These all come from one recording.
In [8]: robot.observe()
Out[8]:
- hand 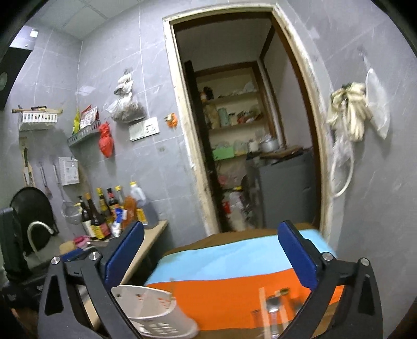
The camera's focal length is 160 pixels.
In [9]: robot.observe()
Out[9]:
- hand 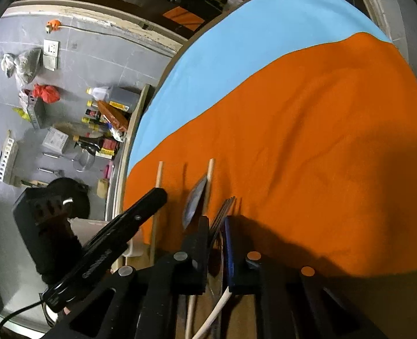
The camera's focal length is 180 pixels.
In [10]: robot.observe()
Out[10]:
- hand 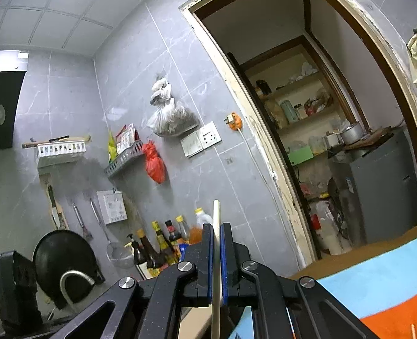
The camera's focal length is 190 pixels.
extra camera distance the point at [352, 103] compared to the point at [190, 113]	58.6 centimetres.
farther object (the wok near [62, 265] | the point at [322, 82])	The point at [322, 82].
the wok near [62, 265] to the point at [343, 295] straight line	87.2 centimetres.
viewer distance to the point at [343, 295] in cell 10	24.0 centimetres.
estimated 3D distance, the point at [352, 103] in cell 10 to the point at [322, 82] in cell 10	42.2 centimetres.
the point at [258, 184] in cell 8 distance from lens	118.9 centimetres.
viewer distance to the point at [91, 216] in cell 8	67.7 centimetres.
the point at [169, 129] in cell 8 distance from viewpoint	75.3 centimetres.
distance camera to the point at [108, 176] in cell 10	92.0 centimetres.
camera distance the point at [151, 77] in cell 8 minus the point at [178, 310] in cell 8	51.1 centimetres.
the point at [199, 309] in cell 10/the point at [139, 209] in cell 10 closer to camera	The point at [199, 309] in cell 10.
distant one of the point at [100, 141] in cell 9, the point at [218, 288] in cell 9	The point at [100, 141] in cell 9.
